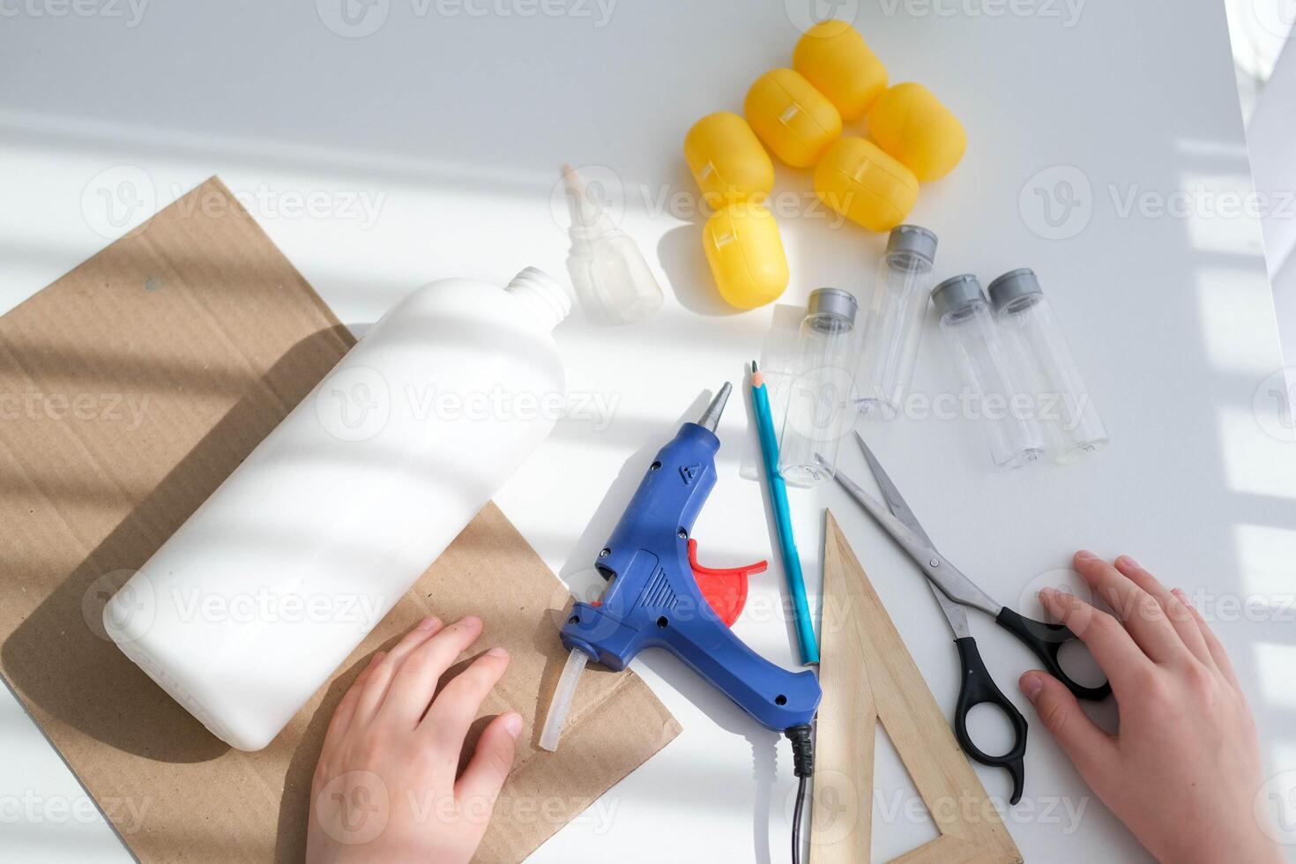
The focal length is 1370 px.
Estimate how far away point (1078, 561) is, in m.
0.68
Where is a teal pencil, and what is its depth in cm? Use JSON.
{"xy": [783, 518], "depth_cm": 67.2}
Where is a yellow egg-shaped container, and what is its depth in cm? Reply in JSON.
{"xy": [866, 184], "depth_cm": 70.4}
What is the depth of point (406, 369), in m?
0.62
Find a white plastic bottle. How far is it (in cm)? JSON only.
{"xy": [345, 505], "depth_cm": 59.3}
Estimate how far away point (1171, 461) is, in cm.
70.3
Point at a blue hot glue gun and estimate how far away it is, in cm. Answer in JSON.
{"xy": [681, 598], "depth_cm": 64.3}
